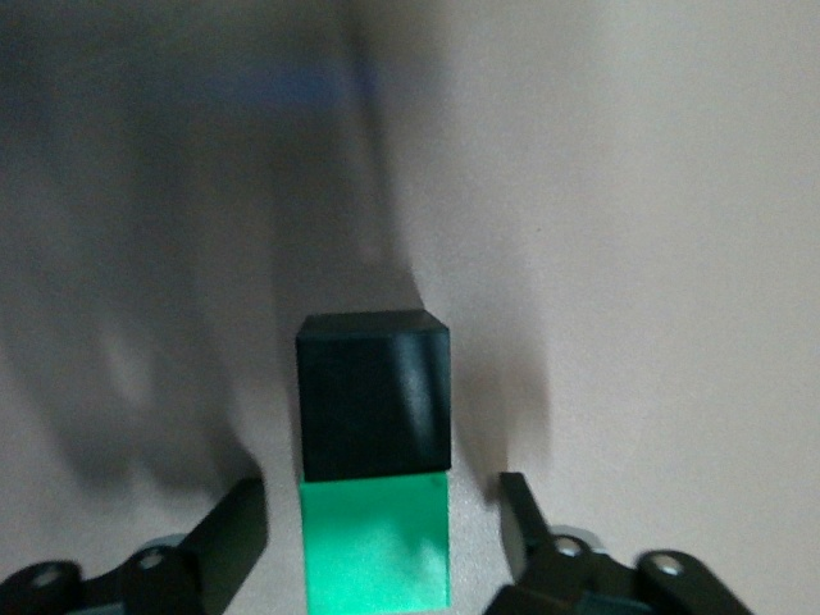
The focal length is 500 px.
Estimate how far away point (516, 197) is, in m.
0.148
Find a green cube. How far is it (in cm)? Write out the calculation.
Location: (377, 532)
Edges: (305, 550), (447, 540)
Span in the image = sqrt((447 - 305)^2 + (550 - 540)^2) = 142 px
Real span ≈ 3.3 cm
Distance from the camera = focal length * real span / span in the image = 500 * 3.3 / 142 = 11.6 cm
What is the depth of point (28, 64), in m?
0.128
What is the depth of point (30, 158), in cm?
13.0
